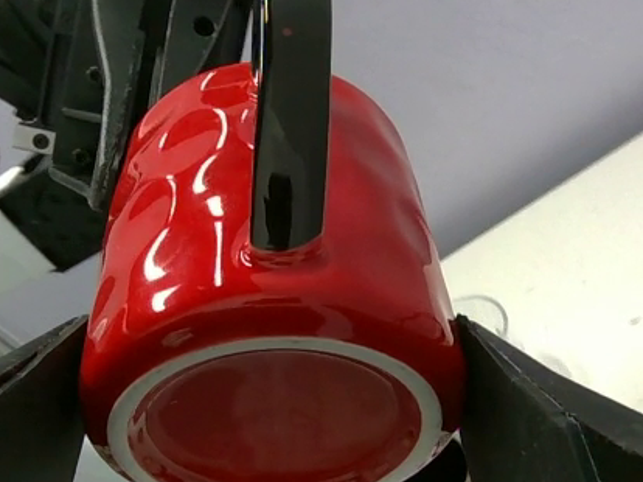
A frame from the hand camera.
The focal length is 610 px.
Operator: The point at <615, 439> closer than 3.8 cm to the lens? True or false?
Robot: False
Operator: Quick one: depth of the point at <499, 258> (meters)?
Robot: 0.685 m
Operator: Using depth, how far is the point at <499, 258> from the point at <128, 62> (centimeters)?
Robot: 55.5 cm
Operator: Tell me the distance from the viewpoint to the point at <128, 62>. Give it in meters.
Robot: 0.201 m
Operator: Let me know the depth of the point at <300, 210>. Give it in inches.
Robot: 4.3 in
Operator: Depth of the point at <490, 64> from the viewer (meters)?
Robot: 0.677 m
